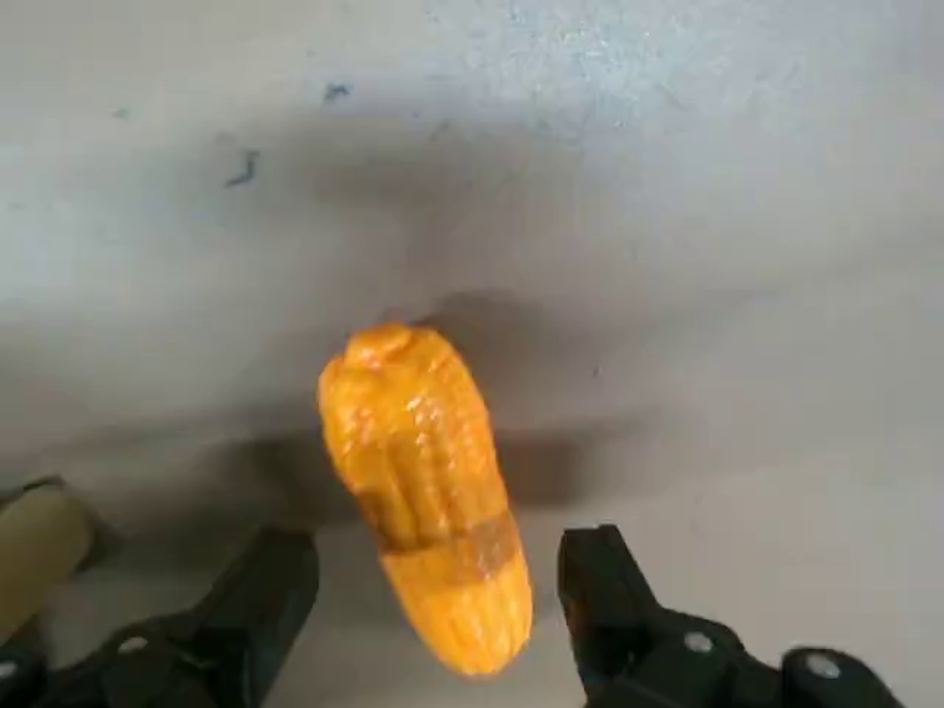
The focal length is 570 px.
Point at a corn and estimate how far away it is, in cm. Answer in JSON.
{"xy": [407, 434], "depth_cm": 14.9}
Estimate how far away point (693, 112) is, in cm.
15.5
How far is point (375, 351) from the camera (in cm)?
14.8
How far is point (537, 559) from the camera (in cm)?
21.4
